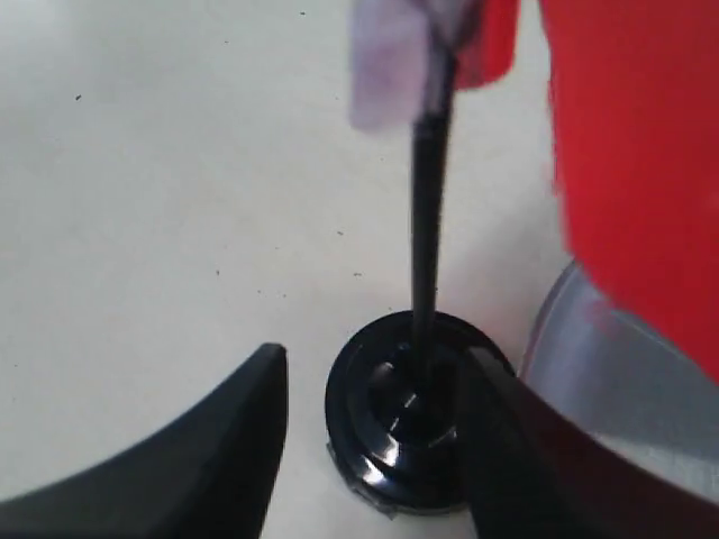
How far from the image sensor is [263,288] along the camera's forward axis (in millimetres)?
233

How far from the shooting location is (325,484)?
18.9 cm

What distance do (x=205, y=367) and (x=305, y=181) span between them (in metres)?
0.098

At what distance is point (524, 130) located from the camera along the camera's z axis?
27.3 cm

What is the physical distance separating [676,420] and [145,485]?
7.34 inches

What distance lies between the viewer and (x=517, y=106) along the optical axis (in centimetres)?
28.3

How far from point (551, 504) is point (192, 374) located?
172mm

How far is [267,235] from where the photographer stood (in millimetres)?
248

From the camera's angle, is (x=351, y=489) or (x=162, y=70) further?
(x=162, y=70)

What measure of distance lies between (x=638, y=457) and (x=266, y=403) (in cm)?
14.3

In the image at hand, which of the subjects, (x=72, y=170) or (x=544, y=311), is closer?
(x=544, y=311)

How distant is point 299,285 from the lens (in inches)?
9.15

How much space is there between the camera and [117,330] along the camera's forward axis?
22.6cm

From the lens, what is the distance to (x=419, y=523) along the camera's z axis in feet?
0.594

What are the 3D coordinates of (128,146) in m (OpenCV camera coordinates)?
(-0.116, -0.050, 0.283)

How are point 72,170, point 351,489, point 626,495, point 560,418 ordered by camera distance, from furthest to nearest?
point 72,170 → point 351,489 → point 560,418 → point 626,495

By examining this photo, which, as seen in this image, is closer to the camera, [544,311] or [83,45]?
[544,311]

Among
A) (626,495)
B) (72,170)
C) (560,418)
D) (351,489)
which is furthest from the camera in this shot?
(72,170)

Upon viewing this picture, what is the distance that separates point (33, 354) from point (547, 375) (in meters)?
0.198

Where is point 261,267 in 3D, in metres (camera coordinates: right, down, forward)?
(-0.042, 0.009, 0.238)

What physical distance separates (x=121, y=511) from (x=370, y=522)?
0.470 ft

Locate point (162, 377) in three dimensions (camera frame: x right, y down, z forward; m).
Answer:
(-0.075, 0.051, 0.213)

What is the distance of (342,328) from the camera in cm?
22.0
